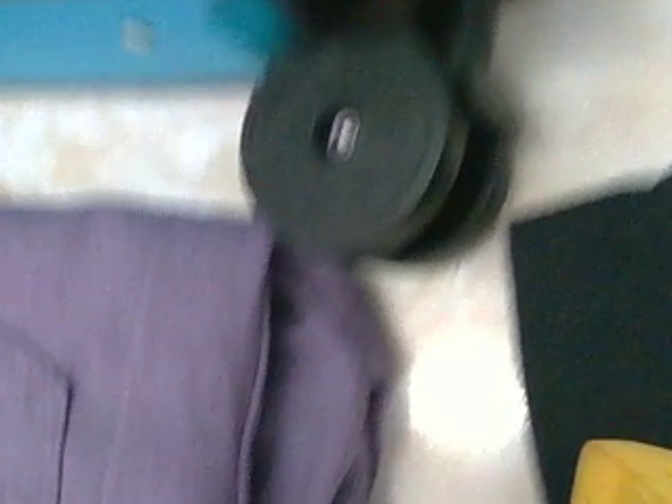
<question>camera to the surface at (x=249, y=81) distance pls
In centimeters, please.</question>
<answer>About 24.4 centimeters.</answer>
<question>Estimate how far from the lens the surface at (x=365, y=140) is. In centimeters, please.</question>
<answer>About 18.9 centimeters.</answer>
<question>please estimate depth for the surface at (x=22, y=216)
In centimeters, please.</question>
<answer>About 24.9 centimeters.</answer>
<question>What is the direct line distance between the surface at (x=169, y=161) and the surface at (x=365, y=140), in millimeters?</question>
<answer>About 94 millimeters.</answer>
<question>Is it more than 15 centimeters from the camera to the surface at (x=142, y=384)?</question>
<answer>Yes.</answer>
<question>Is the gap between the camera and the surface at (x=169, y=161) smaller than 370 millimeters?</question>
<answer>Yes.</answer>
